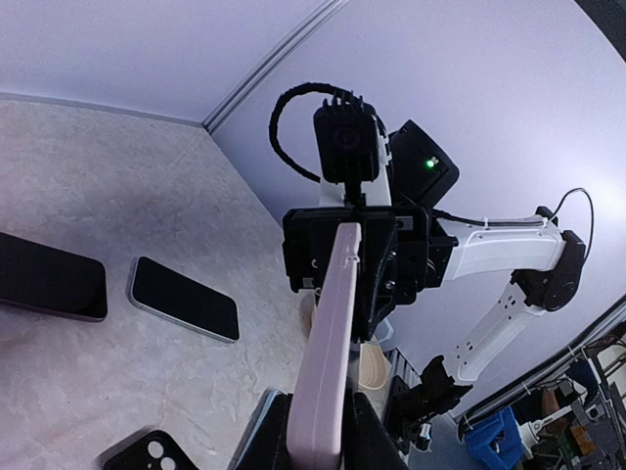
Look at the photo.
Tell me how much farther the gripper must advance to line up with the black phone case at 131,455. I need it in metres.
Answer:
Approximately 0.051m.
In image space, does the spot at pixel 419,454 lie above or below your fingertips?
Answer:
Below.
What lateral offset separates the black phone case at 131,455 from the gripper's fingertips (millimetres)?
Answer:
Left by 148mm.
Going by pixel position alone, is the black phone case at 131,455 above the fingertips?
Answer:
No.
